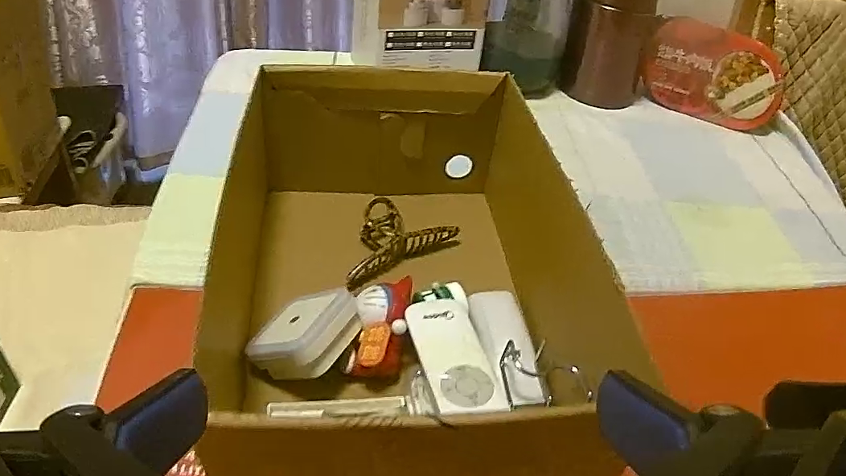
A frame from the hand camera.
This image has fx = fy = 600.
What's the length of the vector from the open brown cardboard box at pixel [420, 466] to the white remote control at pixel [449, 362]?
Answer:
Somewhere around 11.4 centimetres.
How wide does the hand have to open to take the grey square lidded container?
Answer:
About 7.5 centimetres, judging by the image.
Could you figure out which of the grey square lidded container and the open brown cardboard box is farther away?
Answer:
That's the grey square lidded container.
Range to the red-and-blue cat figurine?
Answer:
38.7 centimetres.
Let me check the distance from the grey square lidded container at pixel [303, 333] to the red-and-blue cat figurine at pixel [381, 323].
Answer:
approx 5.7 centimetres
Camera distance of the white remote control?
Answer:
Depth: 35.9 centimetres.
